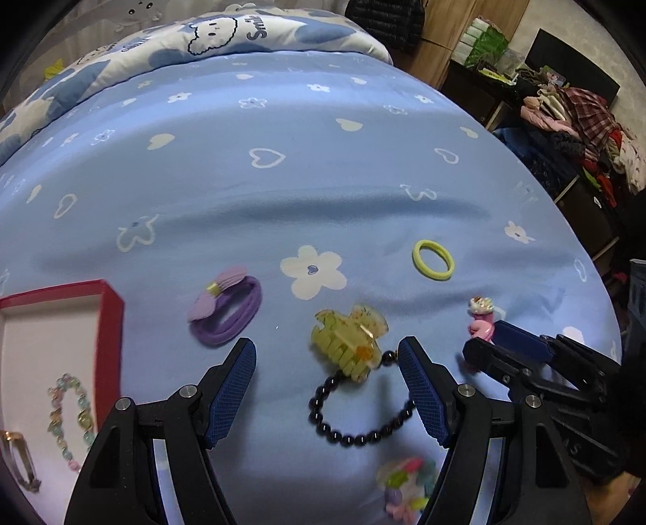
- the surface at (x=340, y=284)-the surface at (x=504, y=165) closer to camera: surface at (x=340, y=284)
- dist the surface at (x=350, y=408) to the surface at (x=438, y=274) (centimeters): 11.7
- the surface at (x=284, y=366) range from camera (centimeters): 13.2
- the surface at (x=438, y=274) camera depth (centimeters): 17.7
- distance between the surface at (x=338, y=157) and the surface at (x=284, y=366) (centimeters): 20.8
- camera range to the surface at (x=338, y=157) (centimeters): 23.9
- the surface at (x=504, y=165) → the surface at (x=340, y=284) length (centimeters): 38.5
